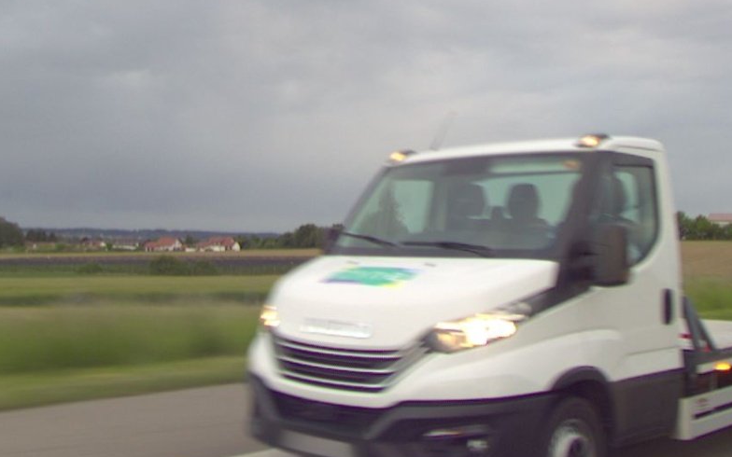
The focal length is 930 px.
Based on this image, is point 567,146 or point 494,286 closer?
point 494,286

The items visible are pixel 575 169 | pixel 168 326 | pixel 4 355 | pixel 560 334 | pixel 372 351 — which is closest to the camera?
pixel 560 334

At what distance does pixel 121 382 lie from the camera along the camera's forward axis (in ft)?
30.9

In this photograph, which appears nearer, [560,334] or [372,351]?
[560,334]

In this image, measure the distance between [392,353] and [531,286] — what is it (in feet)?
2.92

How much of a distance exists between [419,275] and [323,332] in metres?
0.79

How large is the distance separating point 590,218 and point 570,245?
0.91ft

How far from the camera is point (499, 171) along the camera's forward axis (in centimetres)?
635

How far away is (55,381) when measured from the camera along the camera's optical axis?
9.40 m

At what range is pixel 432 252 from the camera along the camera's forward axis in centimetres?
616

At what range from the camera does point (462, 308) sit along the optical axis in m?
5.23

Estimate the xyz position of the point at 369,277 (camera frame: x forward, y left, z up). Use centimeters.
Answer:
(592, -1, -30)

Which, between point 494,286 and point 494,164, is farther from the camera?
point 494,164

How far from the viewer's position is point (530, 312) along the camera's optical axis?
5.37 m

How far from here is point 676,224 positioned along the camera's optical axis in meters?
6.43

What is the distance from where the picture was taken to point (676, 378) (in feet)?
19.9

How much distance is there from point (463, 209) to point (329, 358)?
224 cm

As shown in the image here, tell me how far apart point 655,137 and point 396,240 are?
1796 millimetres

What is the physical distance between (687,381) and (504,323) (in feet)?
5.27

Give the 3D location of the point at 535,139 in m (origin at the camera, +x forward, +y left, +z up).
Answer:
(6.33, -1.10, 0.56)

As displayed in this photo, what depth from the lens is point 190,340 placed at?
12.5 m

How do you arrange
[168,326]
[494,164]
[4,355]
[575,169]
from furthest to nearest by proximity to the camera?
[168,326], [4,355], [494,164], [575,169]

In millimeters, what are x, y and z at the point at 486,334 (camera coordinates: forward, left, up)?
(5207, -651, -560)
